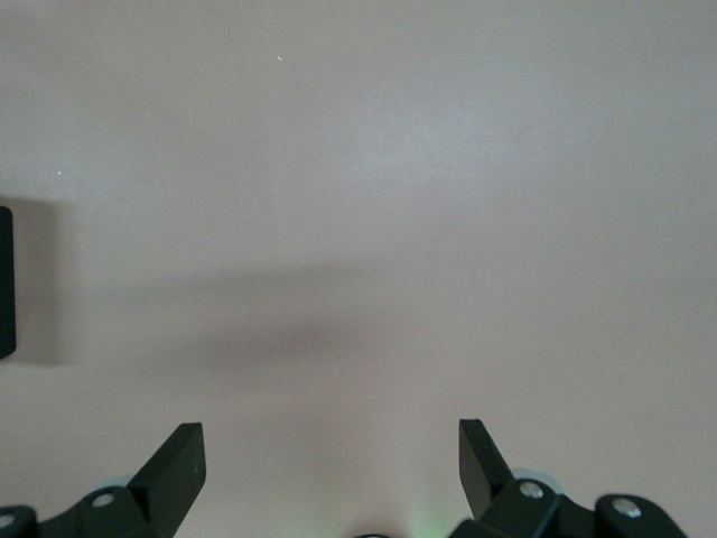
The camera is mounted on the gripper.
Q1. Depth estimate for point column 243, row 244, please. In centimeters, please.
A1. 62.8

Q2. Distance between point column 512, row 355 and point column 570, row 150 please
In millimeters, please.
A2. 305

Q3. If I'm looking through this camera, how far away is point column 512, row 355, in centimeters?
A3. 64.7

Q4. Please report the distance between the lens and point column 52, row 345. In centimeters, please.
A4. 65.8

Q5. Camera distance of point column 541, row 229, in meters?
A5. 0.617

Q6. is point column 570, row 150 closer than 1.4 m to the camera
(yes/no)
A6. Yes.

